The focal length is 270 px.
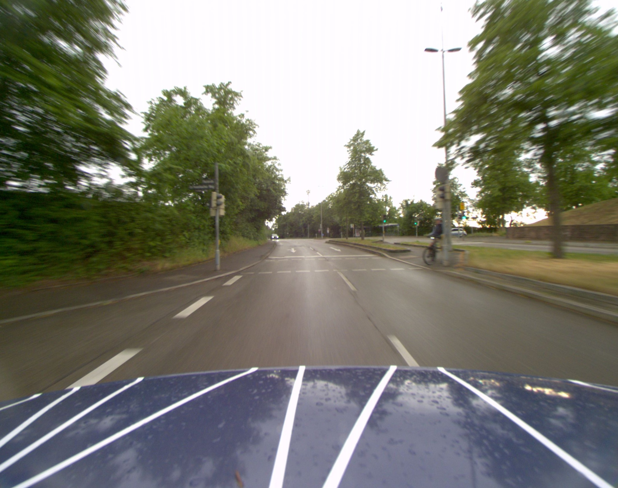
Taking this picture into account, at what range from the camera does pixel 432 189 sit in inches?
1908

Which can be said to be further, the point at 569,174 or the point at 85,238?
the point at 569,174

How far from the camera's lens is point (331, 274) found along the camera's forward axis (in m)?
10.3

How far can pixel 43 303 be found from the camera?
20.2 feet

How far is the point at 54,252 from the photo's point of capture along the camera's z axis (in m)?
7.16

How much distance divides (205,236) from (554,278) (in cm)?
1382

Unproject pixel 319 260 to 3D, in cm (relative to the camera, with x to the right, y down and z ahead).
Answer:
(58, 89, 1491)

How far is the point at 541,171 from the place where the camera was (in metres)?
8.70

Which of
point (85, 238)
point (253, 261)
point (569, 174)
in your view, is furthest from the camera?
point (569, 174)

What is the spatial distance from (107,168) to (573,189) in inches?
1792

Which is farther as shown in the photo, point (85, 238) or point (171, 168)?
point (171, 168)

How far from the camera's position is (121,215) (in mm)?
8468

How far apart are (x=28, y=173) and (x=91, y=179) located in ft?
4.29

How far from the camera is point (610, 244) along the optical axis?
17666 mm

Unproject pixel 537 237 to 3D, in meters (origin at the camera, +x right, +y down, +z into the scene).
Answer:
(19.42, -0.56, 23.35)

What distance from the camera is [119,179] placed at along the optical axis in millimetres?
9579

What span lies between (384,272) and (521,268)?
4.11 m

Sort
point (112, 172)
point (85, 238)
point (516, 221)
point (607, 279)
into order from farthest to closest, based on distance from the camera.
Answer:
point (516, 221), point (112, 172), point (85, 238), point (607, 279)

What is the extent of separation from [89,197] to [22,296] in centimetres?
292

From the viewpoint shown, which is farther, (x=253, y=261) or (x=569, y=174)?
(x=569, y=174)

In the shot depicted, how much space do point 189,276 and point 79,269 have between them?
3126 millimetres

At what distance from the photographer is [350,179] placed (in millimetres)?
27011

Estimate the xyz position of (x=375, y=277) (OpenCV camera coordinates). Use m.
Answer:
(2.28, 1.14, 9.33)
